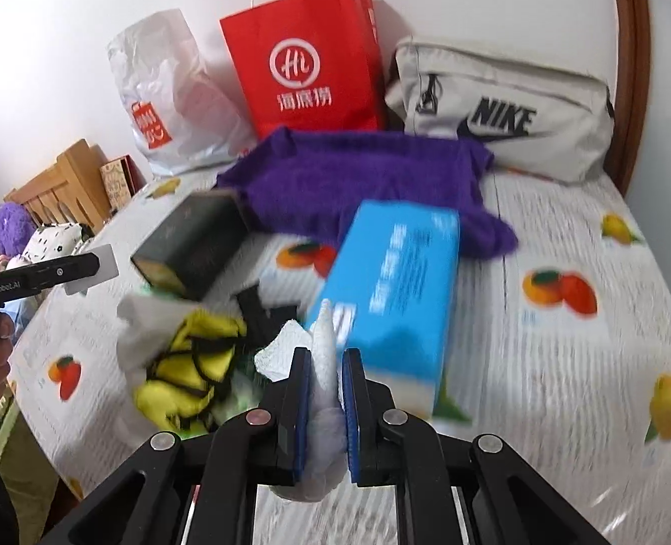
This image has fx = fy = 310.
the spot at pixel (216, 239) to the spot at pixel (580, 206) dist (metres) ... 0.454
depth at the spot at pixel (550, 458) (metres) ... 0.142
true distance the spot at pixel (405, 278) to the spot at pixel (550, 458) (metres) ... 0.167
